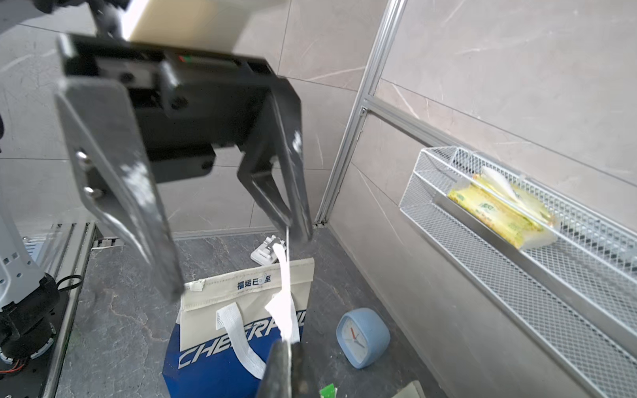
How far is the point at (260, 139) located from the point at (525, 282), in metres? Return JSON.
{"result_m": 0.518}
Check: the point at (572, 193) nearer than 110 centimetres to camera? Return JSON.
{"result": true}
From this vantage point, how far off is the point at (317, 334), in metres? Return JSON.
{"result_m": 0.604}
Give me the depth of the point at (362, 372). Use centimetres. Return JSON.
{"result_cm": 56.6}
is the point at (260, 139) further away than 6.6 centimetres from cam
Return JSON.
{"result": true}
